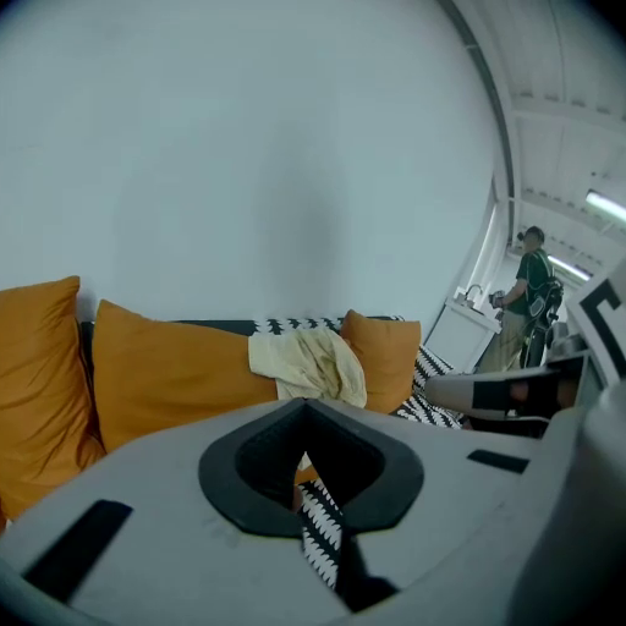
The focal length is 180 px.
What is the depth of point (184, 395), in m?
0.240
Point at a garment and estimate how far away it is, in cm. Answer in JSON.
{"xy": [308, 363], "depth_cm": 30.4}
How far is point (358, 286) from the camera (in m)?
0.645
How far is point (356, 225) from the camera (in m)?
0.509
